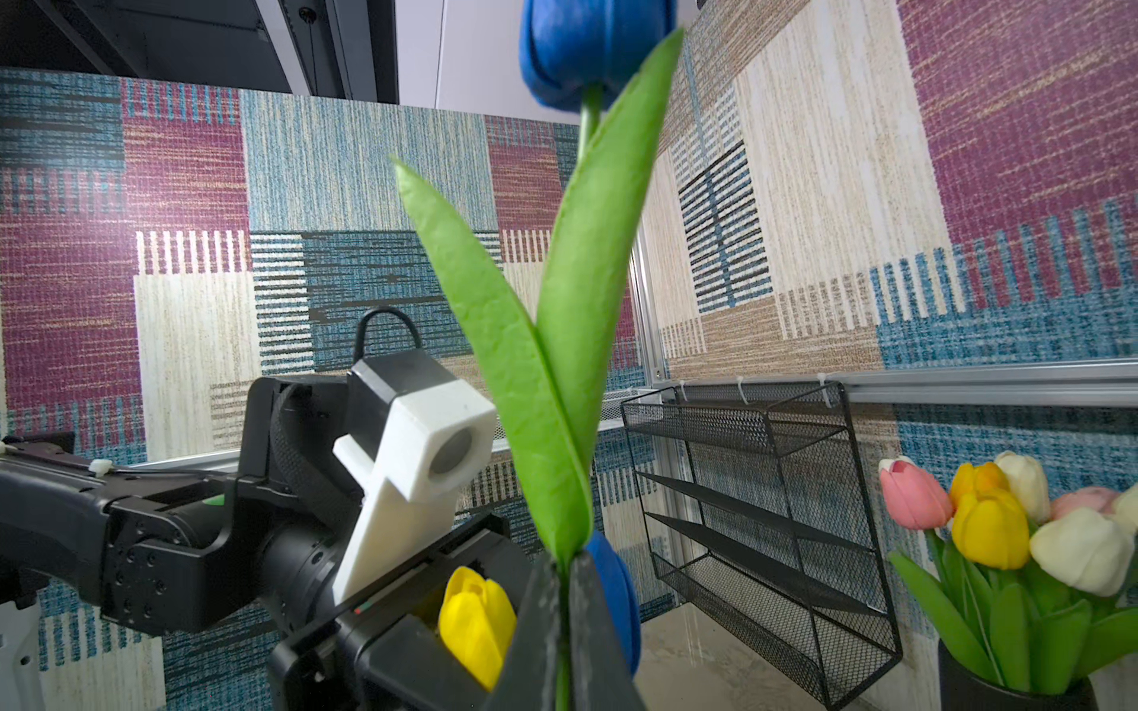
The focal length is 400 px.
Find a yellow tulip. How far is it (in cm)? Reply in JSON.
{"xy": [990, 524], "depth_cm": 24.5}
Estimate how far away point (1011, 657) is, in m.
0.247
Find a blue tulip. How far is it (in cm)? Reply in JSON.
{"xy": [587, 40], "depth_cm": 8.0}
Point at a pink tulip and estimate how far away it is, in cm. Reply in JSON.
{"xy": [918, 505], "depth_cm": 28.2}
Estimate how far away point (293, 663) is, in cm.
12.6
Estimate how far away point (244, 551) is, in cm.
21.0
